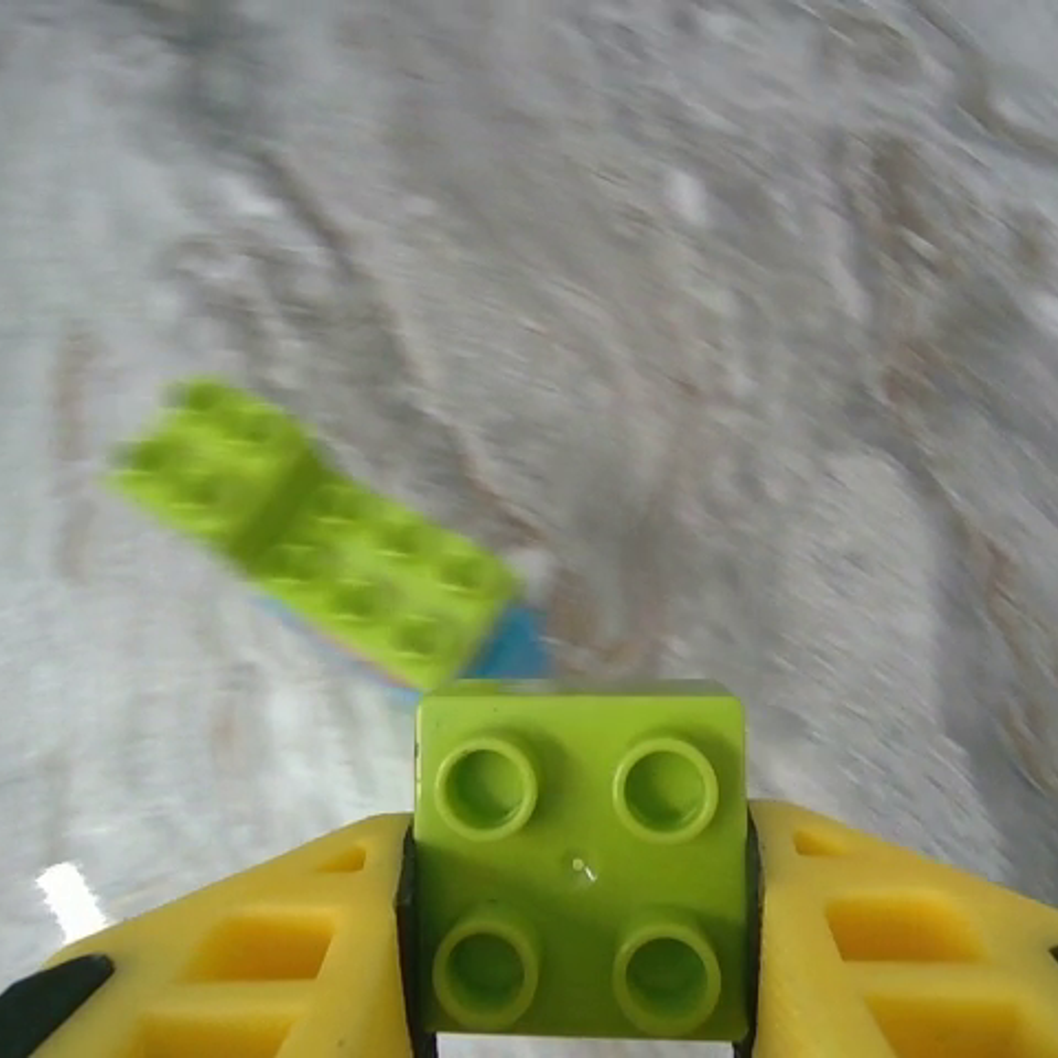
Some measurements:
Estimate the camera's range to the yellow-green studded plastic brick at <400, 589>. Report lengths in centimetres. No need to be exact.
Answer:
From the viewpoint of this photo, the yellow-green studded plastic brick at <400, 589> is 18 centimetres away.
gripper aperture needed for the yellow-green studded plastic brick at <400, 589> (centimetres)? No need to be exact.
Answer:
In reality, the yellow-green studded plastic brick at <400, 589> is 3 centimetres wide.
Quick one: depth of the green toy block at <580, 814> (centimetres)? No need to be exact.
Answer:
Along the camera's viewing axis, the green toy block at <580, 814> is 8 centimetres out.
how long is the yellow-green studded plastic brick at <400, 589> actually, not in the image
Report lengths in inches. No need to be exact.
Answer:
The real-world length of the yellow-green studded plastic brick at <400, 589> comes to approximately 2 inches.
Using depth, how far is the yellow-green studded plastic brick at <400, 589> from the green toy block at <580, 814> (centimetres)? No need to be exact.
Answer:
The distance of the yellow-green studded plastic brick at <400, 589> from the green toy block at <580, 814> is about 11 centimetres.
